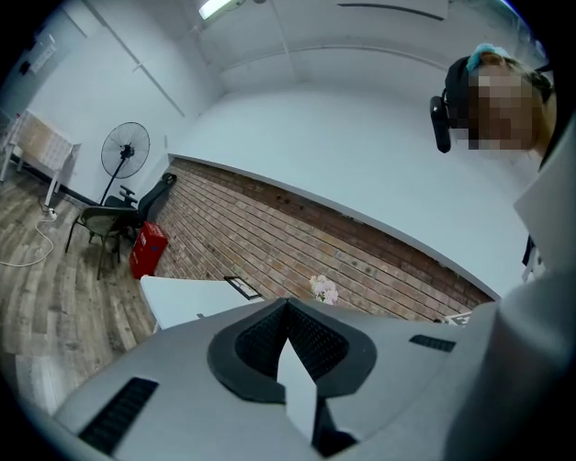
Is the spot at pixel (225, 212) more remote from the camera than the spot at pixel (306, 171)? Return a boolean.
True
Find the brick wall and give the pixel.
(272, 241)
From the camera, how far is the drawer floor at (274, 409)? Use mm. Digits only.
Not found.
